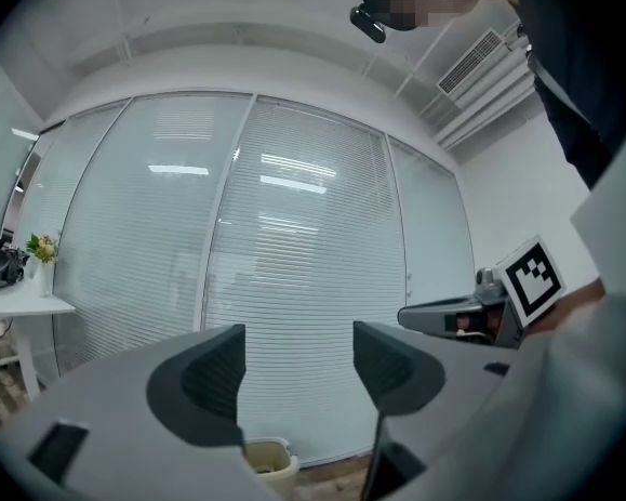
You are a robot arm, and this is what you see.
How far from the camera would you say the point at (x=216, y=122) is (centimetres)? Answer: 63.3 centimetres
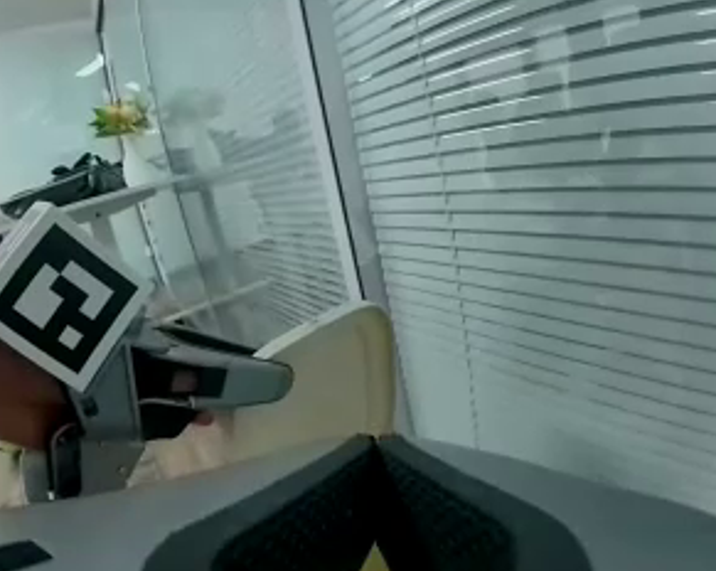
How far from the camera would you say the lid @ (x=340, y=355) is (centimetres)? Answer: 31.7 centimetres
